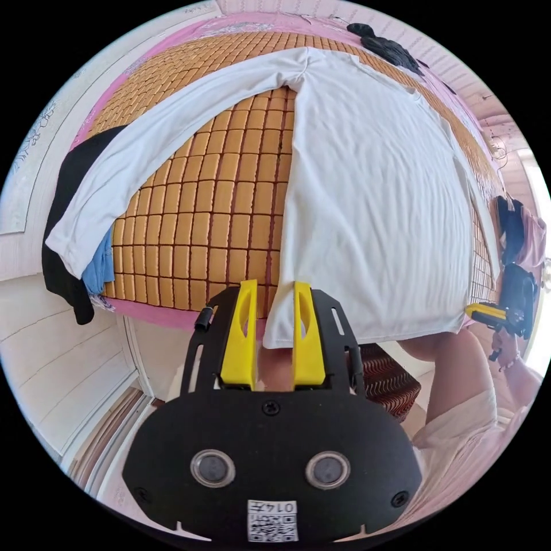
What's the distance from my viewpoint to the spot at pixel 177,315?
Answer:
about 8.0 in
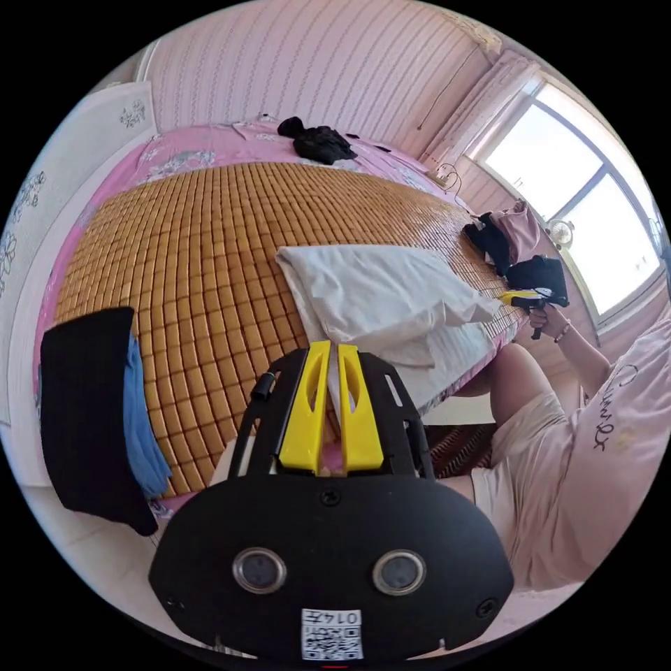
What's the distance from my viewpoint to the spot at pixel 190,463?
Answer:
about 7.6 in
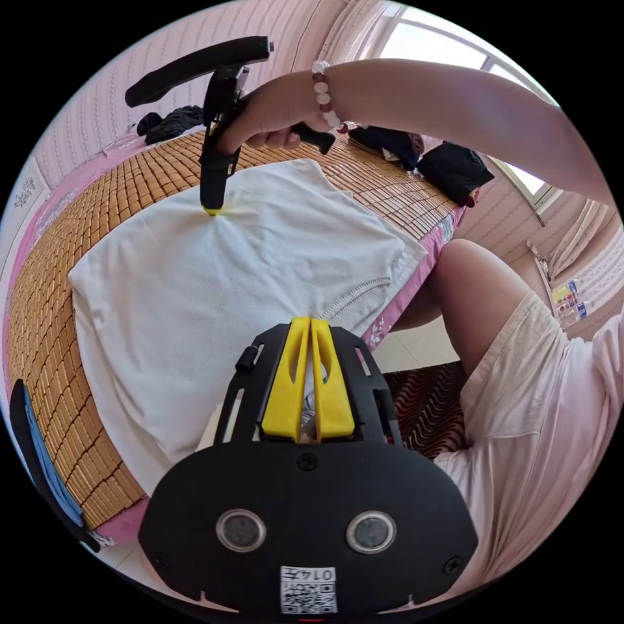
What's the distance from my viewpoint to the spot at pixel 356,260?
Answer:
about 10.0 in
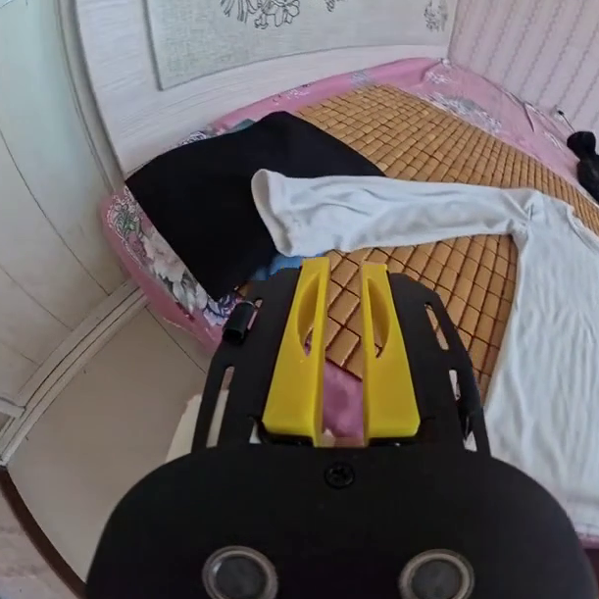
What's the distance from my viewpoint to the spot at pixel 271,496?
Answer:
about 1.9 in
